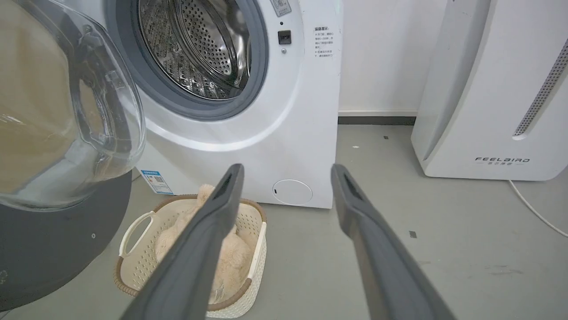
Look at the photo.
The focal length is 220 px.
[request] Give me the depth of pixel [457, 291]. I need it in mm. Format: JSON
[reply] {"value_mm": 454}
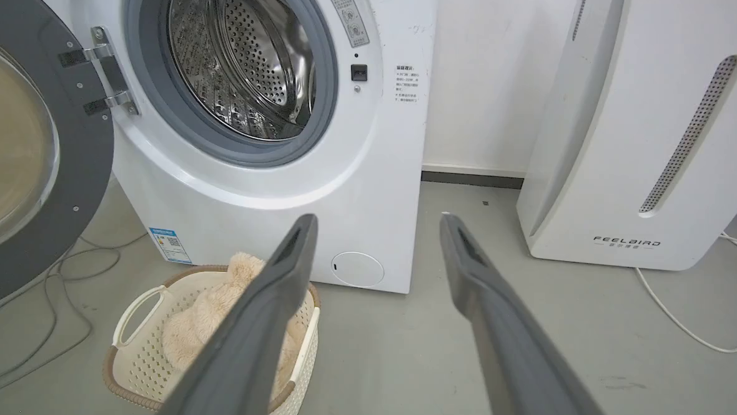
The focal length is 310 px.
[request] Give me the depth of pixel [308, 323]. I need it in mm. Format: JSON
[reply] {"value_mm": 550}
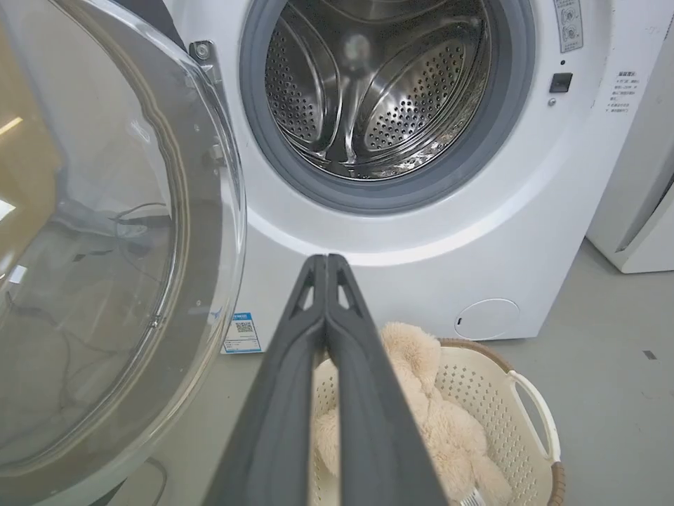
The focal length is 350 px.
[request] Give me the depth of pixel [294, 254]. I need it in mm. Format: JSON
[reply] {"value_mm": 508}
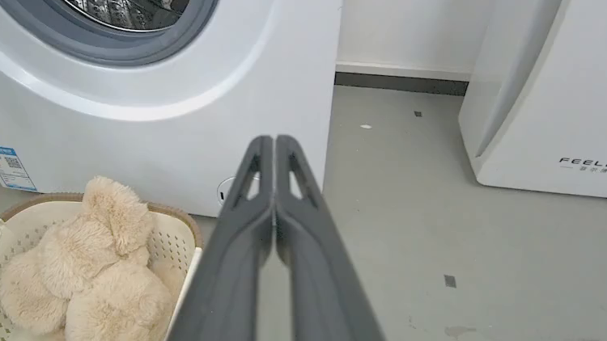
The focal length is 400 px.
[request] Give me the depth of pixel [97, 100]. I need it in mm. Format: JSON
[reply] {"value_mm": 554}
